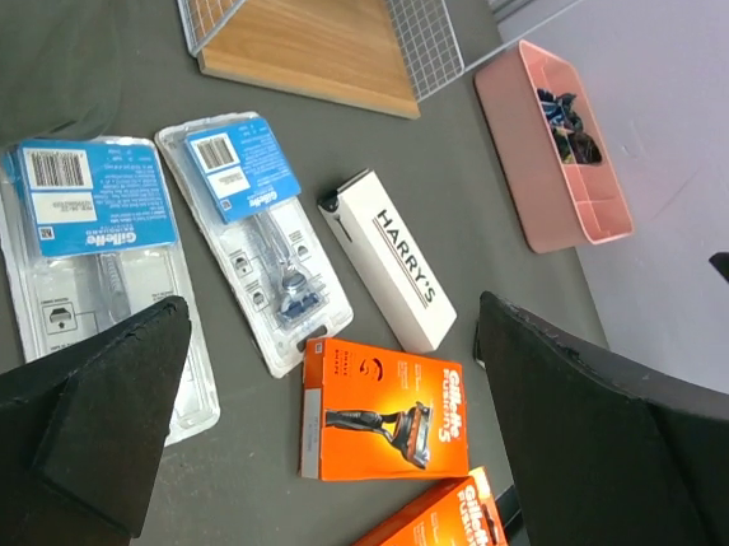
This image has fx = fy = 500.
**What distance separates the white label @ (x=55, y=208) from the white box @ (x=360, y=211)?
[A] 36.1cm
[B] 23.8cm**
[B] 23.8cm

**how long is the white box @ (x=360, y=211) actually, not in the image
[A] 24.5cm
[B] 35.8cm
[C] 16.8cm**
[C] 16.8cm

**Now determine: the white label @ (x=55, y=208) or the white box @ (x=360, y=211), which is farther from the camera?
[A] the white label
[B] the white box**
[B] the white box

